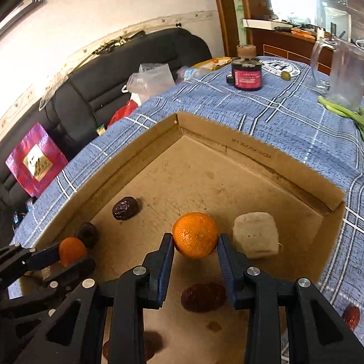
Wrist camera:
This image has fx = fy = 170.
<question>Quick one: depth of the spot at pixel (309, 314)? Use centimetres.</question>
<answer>Looks like 3.7cm.</answer>
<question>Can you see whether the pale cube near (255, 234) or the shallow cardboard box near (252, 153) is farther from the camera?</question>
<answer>The shallow cardboard box lies farther out.</answer>
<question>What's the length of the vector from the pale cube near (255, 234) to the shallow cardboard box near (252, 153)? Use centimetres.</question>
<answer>Estimated: 8.1cm.</answer>
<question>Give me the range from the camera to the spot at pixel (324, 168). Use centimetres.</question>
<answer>The camera is 14.5cm from the spot at pixel (324, 168).</answer>
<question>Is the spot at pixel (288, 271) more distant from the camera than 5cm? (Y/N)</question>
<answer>Y.</answer>
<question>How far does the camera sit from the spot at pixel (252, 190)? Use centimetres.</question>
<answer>Around 15.4cm.</answer>
